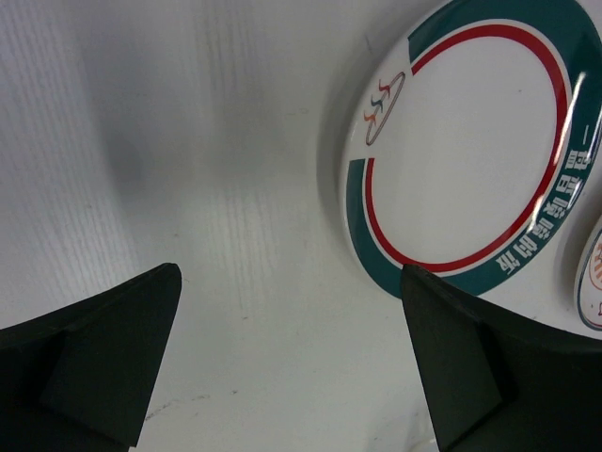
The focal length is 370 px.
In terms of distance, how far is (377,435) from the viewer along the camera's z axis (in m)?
0.318

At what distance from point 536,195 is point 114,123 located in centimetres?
27.6

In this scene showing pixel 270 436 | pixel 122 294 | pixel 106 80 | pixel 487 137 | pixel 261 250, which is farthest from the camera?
pixel 270 436

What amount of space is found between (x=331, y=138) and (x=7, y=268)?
0.168 m

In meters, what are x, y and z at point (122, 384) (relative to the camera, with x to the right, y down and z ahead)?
(-0.051, 0.043, 0.103)

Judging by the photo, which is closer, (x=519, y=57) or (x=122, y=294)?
(x=122, y=294)

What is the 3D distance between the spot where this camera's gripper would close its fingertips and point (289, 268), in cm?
7.2

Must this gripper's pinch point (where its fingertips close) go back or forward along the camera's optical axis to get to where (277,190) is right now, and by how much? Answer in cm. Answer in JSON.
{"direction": "forward", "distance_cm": 5.0}

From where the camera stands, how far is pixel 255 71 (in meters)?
0.173

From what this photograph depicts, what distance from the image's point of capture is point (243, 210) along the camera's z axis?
19.7 centimetres

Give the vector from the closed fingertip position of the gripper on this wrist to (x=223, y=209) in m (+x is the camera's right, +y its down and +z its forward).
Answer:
(-0.036, -0.028, 0.043)

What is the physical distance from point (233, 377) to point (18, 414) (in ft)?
0.589

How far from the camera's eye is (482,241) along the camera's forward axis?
266 mm

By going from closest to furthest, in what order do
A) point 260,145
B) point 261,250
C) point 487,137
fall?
point 260,145 < point 261,250 < point 487,137

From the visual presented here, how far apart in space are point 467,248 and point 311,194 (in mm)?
131

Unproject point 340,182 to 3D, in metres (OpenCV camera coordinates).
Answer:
(0.020, -0.026, 0.200)

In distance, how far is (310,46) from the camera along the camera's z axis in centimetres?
17.8

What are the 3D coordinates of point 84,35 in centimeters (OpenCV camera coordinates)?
(-8.8, -7.8, 14.5)

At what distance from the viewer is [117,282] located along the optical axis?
18.6cm

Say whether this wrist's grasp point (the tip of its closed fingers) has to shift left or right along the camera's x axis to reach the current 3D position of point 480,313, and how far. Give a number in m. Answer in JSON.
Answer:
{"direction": "right", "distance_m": 0.050}

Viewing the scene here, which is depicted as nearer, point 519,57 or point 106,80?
point 106,80

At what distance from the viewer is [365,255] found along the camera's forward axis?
22.3cm

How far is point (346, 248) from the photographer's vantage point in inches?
9.06

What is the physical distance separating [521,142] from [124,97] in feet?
0.791

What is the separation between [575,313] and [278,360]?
1.027 ft

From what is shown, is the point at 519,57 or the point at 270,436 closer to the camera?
the point at 519,57

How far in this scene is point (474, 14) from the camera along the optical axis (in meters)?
0.190
